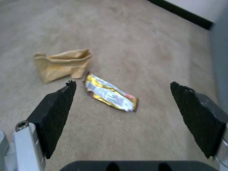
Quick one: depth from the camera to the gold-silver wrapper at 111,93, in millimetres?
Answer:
approximately 409 millimetres
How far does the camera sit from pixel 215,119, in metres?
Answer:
approximately 0.072 metres
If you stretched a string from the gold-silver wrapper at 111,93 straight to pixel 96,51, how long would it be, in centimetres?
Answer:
approximately 20.1 centimetres
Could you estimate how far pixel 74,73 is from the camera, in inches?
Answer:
approximately 16.7 inches
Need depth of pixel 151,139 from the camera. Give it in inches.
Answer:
approximately 14.1 inches
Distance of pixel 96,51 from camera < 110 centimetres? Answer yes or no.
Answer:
yes
